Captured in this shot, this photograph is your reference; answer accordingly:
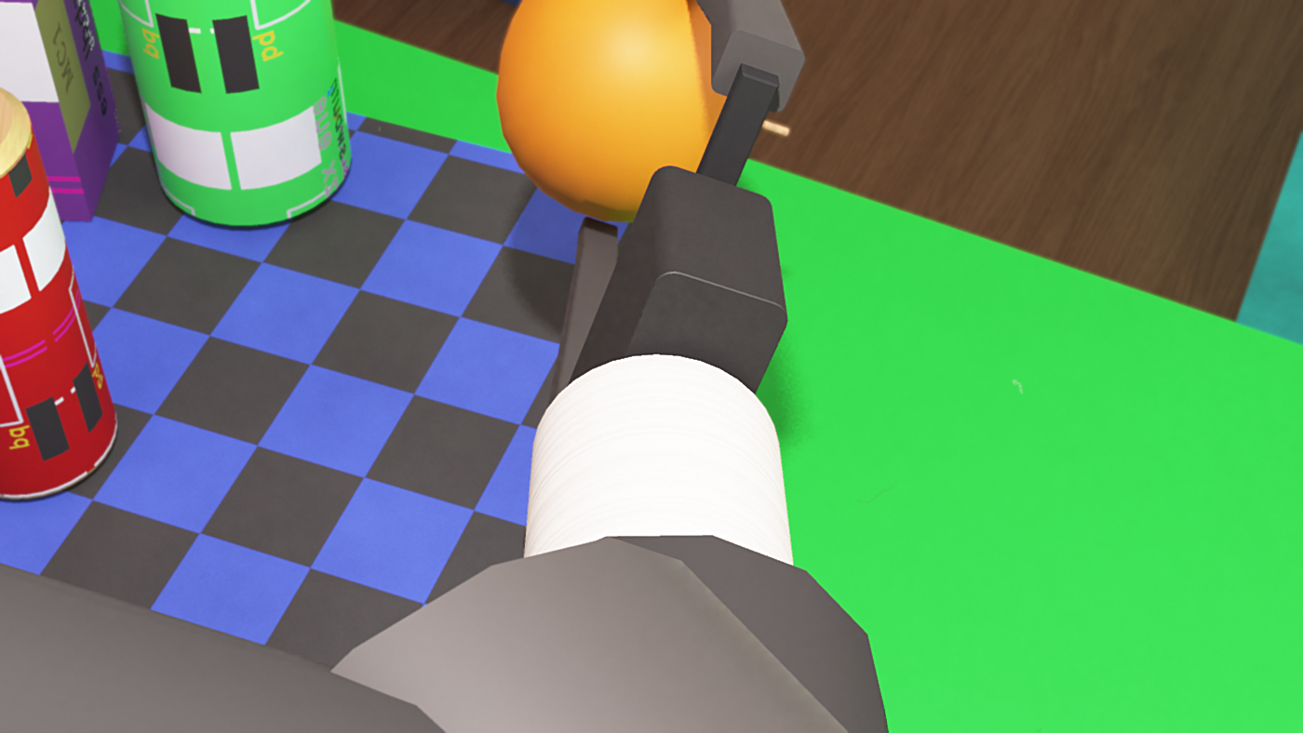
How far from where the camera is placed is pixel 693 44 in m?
0.51

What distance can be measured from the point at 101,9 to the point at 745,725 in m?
0.62

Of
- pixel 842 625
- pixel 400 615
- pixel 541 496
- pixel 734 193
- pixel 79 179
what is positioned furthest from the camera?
pixel 79 179

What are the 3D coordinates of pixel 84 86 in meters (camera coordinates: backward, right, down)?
(-0.680, -0.202, -0.099)

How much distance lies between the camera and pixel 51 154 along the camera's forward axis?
0.67m

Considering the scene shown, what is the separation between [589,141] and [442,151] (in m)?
0.22

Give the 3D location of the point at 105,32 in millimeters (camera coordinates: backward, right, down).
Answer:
(-770, -220, -135)

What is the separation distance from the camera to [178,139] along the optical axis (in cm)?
66.1

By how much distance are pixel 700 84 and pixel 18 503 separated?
0.865 feet

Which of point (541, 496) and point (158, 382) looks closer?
point (541, 496)

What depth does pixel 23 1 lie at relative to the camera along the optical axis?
621 mm

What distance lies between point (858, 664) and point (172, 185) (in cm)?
45.3

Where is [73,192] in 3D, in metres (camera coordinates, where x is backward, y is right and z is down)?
(-0.683, -0.206, -0.062)

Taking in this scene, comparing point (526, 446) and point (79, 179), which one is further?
point (79, 179)

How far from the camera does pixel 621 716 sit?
23.7cm

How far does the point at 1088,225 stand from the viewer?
5.686 feet

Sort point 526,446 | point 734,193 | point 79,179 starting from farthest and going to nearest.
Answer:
point 79,179, point 526,446, point 734,193

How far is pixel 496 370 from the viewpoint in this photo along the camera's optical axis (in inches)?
25.50

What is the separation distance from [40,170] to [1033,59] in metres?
1.48

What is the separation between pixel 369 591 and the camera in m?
0.58

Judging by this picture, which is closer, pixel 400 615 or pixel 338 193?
pixel 400 615

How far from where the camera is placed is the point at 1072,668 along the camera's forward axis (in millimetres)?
571

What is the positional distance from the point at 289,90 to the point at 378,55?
116 millimetres
